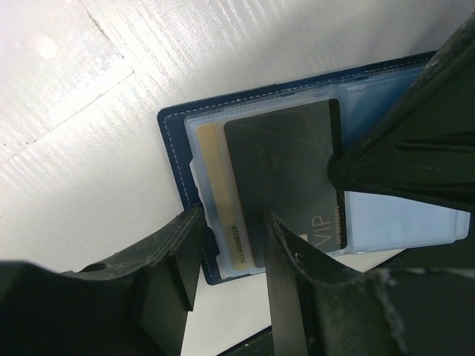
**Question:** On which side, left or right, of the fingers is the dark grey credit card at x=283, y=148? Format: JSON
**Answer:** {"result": "right"}

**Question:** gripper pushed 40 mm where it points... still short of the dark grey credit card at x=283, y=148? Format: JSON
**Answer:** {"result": false}

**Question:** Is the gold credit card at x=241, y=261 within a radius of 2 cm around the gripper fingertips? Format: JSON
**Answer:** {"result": false}

